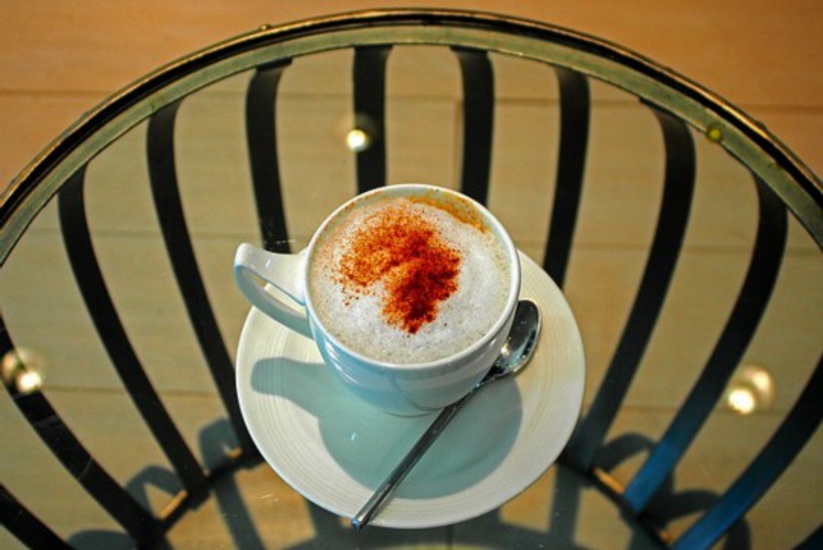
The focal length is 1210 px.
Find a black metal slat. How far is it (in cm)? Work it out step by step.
Pixel: (646, 291)
Edge pixels: (586, 468), (689, 133)
Apparent size = √((689 - 586)² + (468 - 133)²) = 350 px
Physical size ≈ 20.0 cm
Distance from the camera = focal length · physical size / apparent size = 1210 · 20.0 / 350 = 69.1 cm
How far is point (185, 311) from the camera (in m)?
0.659
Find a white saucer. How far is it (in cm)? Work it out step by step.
Pixel: (377, 438)
Edge pixels: (249, 428), (578, 413)
Apparent size = √((578 - 249)² + (428 - 413)²) = 329 px
Physical size ≈ 14.9 cm
Distance from the camera = focal length · physical size / apparent size = 1210 · 14.9 / 329 = 54.8 cm
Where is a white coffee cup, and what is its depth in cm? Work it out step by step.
Pixel: (412, 319)
Edge pixels: (235, 276), (512, 310)
Apparent size = √((512 - 235)² + (310 - 276)²) = 279 px
Physical size ≈ 12.0 cm
Distance from the camera = focal length · physical size / apparent size = 1210 · 12.0 / 279 = 52.0 cm
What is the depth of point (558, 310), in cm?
57.7
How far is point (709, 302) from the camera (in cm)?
66.8
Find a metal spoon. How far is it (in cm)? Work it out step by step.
Pixel: (499, 370)
Edge pixels: (352, 526), (538, 313)
Apparent size = √((538 - 352)² + (526 - 313)²) = 283 px
Physical size ≈ 13.2 cm
Distance from the camera = focal length · physical size / apparent size = 1210 · 13.2 / 283 = 56.4 cm
